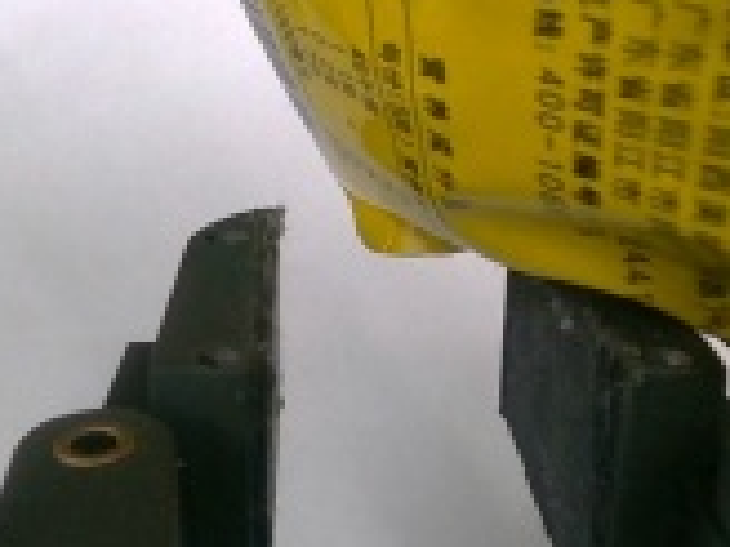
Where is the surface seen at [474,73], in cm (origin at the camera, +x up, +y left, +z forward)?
(1.5, -0.8, 7.4)

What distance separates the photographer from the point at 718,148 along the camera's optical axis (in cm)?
6.4

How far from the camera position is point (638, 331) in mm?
81

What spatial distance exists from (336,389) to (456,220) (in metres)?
0.109

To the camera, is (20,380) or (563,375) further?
(20,380)

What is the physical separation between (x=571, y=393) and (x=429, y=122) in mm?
29

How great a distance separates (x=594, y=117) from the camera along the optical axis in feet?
0.221

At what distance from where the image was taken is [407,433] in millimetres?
180

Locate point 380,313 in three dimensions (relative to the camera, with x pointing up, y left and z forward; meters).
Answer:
(-0.008, -0.003, 0.198)

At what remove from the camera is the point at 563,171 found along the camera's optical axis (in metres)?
0.075

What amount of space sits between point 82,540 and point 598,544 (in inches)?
1.76

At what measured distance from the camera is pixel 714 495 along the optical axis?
77 mm

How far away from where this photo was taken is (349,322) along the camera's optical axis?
0.198 meters

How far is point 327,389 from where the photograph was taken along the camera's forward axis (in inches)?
7.41

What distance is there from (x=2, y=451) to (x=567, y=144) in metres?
0.151

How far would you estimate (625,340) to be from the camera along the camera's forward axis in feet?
0.263

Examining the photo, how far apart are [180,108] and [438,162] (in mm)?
175

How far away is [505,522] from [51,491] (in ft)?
0.379

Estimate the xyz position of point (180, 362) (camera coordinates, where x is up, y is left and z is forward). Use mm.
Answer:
(-7, 15, 76)
